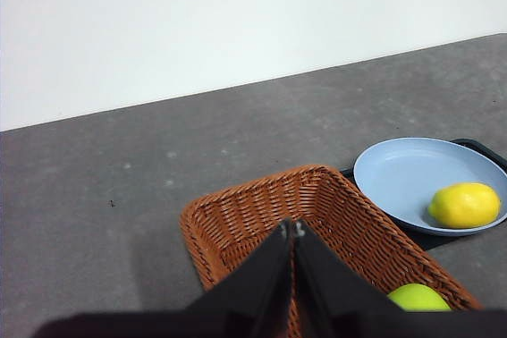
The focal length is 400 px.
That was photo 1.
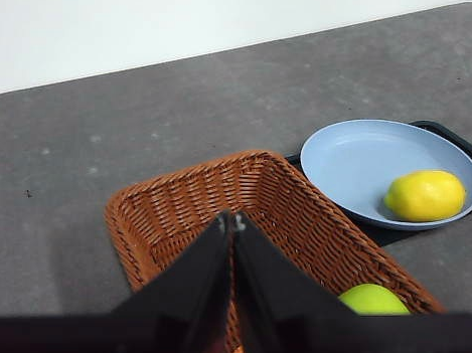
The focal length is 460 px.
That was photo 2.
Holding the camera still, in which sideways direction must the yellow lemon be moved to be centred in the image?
left

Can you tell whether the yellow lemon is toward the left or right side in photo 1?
right

